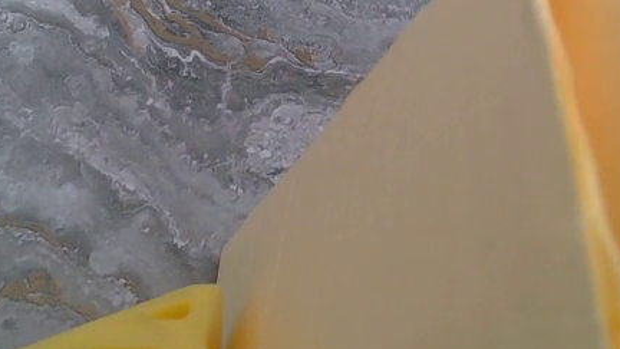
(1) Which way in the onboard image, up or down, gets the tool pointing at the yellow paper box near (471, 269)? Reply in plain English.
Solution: Shift up, then it points at the yellow paper box.
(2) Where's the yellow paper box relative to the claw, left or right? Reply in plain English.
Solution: Confirmed: right.
